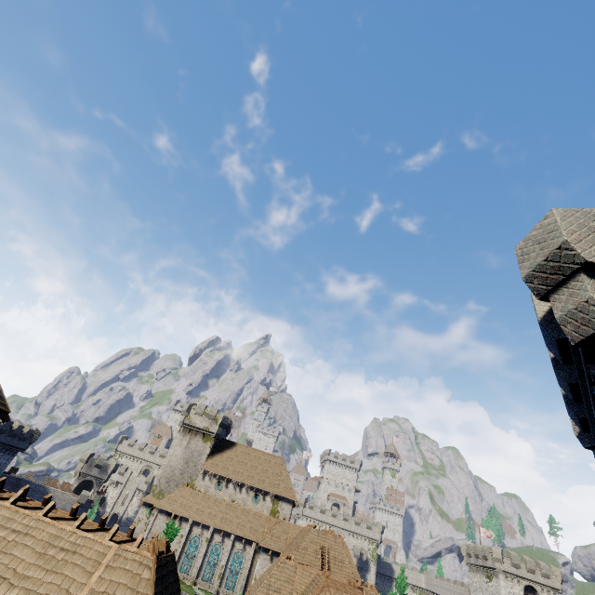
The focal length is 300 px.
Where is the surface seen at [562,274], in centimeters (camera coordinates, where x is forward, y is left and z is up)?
(650, -580, 50)

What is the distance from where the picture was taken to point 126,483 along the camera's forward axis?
230 ft

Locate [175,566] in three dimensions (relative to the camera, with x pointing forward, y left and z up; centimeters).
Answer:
(1245, 511, -1126)

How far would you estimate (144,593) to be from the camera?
9.43m

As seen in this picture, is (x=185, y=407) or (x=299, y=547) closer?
(x=299, y=547)

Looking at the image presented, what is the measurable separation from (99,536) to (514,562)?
7060cm

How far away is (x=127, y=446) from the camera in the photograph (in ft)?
255

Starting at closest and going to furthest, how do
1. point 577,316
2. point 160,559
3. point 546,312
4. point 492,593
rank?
point 577,316
point 546,312
point 160,559
point 492,593

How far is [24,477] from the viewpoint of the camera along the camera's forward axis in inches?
2079

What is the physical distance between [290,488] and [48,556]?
43.2 metres

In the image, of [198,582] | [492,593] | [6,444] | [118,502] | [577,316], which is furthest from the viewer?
[118,502]

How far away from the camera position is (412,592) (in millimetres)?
74438

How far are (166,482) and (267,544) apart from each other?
1808 cm

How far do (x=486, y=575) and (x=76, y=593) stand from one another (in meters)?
73.4

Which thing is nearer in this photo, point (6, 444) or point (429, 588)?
point (6, 444)

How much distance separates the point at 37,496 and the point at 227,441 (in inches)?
1289

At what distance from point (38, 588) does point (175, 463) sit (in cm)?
4283

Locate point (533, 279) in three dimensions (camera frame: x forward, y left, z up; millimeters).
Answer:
(7184, -5691, 438)

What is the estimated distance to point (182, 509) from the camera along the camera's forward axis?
40.8 m

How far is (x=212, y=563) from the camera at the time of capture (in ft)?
125

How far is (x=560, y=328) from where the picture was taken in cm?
800

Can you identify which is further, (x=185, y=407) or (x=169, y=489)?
(x=185, y=407)

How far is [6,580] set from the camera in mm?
8977
